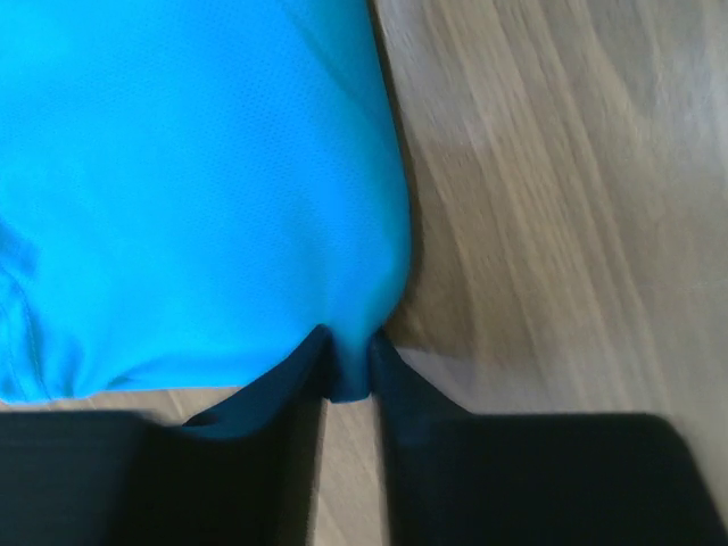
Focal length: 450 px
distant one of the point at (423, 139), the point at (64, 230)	The point at (64, 230).
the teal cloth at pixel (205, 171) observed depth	0.141 metres.
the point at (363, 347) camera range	0.140 metres.
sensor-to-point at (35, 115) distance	0.153 metres.
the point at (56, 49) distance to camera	0.141 metres.
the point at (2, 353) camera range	0.202 metres.
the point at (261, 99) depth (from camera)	0.127 metres.
